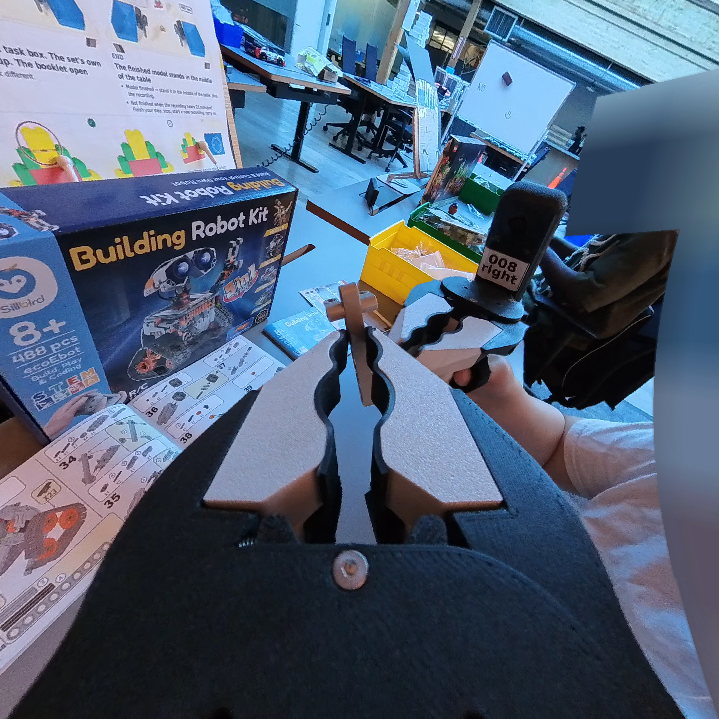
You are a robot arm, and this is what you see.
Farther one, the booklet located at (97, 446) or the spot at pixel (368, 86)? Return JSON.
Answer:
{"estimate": "spot at pixel (368, 86)"}
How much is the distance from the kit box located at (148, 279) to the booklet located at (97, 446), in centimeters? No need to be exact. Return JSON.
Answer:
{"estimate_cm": 18}
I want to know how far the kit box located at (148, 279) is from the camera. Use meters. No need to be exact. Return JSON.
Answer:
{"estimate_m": 0.27}
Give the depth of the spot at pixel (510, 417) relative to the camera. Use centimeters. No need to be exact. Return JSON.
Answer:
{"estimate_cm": 37}
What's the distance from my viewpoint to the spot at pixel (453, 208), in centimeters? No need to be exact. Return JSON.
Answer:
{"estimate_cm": 134}
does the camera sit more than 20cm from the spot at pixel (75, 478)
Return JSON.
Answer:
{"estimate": true}
